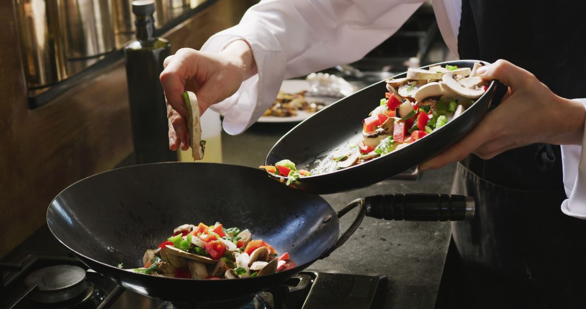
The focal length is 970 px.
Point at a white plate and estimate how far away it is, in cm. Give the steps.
Location: (293, 90)
Edge pixels: (257, 122), (332, 97)
Size in the image = sqrt((332 - 257)**2 + (122 - 97)**2) = 79 px
Physical size ~ 15.0 cm
Depth = focal length * physical size / size in the image = 970 * 15.0 / 79 = 184.2 cm
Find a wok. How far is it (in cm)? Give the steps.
Location: (211, 197)
Edge pixels: (50, 226), (471, 214)
Size in the image = sqrt((471 - 50)**2 + (226 - 214)**2) = 421 px
Physical size ~ 45.1 cm
Depth = focal length * physical size / size in the image = 970 * 45.1 / 421 = 103.9 cm
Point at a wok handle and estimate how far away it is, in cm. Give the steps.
Location: (419, 207)
Edge pixels: (364, 206), (475, 207)
Size in the image = sqrt((475 - 364)**2 + (207 - 206)**2) = 111 px
Physical size ~ 11.6 cm
Depth = focal length * physical size / size in the image = 970 * 11.6 / 111 = 101.4 cm
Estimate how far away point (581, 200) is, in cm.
101.8
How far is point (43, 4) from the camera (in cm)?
119.9
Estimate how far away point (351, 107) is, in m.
1.104
